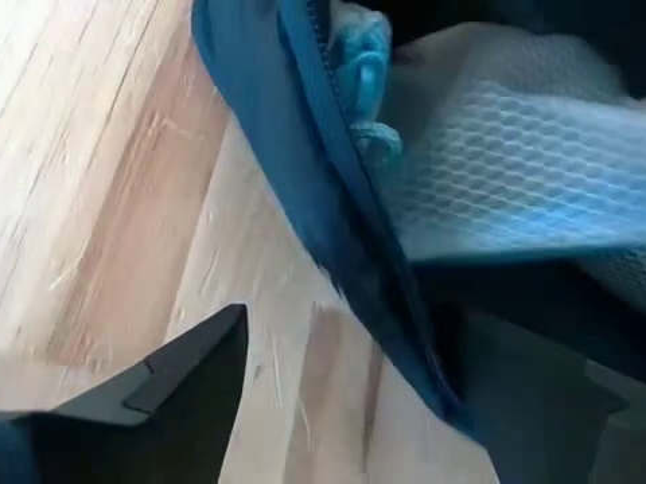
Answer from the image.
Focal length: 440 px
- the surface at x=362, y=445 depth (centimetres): 14.0
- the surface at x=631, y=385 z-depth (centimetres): 6.6
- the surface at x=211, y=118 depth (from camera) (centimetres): 15.9
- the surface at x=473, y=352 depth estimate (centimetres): 9.0
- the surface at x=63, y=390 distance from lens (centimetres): 11.8
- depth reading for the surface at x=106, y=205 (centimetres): 13.7
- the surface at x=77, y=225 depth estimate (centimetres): 13.3
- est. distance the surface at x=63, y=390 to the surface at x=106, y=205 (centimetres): 5.7
